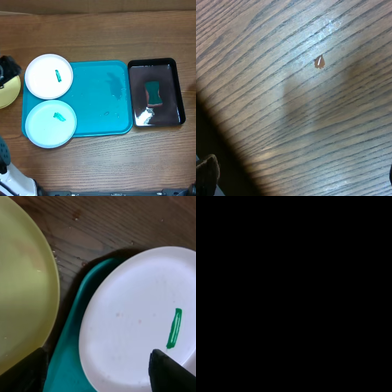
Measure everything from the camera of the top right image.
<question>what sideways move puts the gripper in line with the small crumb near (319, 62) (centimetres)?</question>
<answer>Right: 1.3 centimetres</answer>
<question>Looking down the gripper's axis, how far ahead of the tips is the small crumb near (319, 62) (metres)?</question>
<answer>0.085 metres</answer>
